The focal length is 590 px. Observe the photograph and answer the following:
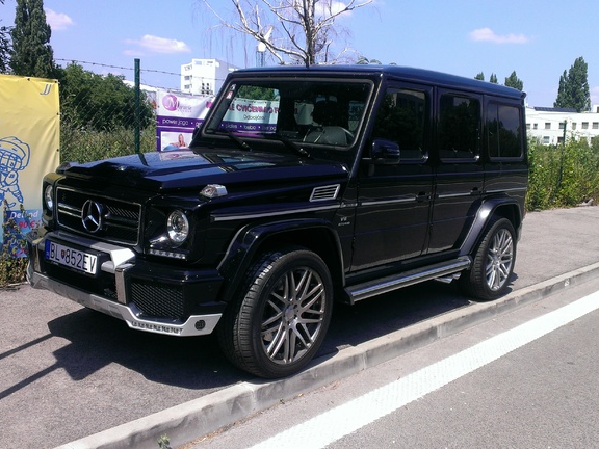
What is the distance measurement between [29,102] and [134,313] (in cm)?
327

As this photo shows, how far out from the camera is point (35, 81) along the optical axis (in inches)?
225

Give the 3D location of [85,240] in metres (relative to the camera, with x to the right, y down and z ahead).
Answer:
(-1.41, 0.11, 3.87)

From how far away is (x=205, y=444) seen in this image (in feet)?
10.9

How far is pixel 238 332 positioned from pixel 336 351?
111 cm

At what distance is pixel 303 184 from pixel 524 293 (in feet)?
12.5

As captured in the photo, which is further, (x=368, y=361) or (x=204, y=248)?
(x=368, y=361)

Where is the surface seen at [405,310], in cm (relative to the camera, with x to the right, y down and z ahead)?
(104, 84, 581)

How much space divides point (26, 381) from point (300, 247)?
194 cm

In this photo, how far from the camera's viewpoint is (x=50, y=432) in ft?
10.3

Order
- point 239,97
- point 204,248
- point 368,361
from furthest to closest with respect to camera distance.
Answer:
point 239,97 → point 368,361 → point 204,248

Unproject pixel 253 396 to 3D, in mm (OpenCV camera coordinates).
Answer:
(-291, 1080, 3700)

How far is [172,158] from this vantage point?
440 cm

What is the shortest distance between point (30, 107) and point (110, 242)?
274 centimetres

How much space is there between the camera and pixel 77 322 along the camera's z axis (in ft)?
15.7

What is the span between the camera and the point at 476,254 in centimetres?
600

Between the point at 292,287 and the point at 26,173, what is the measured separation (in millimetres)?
3348

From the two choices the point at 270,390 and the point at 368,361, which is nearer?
the point at 270,390

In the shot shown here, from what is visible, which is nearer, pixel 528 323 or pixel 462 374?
pixel 462 374

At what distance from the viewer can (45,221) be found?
14.5ft

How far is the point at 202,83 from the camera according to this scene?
9.64 metres

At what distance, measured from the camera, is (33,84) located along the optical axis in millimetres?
5699

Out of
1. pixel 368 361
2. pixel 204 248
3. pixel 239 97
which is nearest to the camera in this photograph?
pixel 204 248
